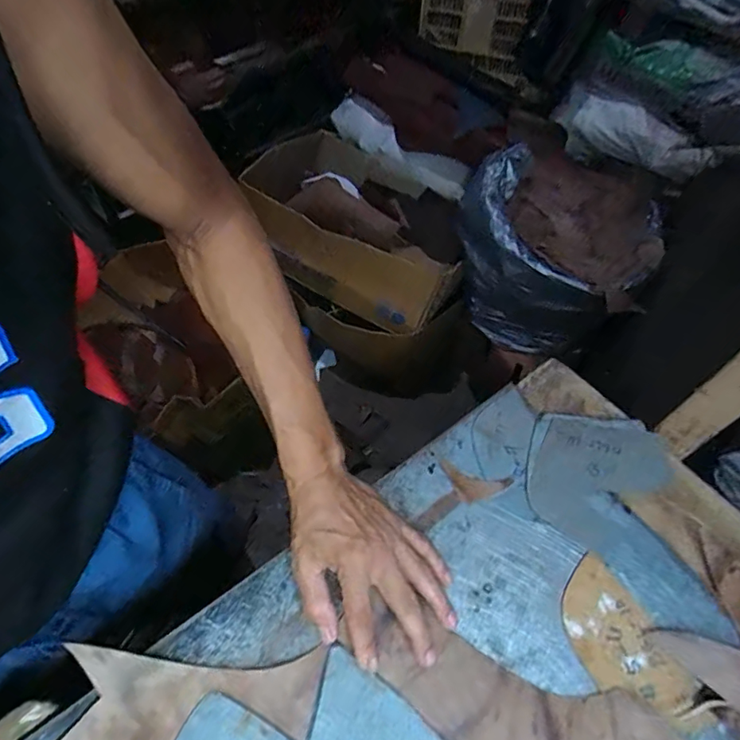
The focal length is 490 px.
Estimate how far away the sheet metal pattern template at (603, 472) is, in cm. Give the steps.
Edges: (526, 475), (671, 475)
Real size: about 13.8 cm
Apparent size = 671 - 526 = 145 px
Depth = focal length * real size / apparent size = 490 * 13.8 / 145 = 46.6 cm
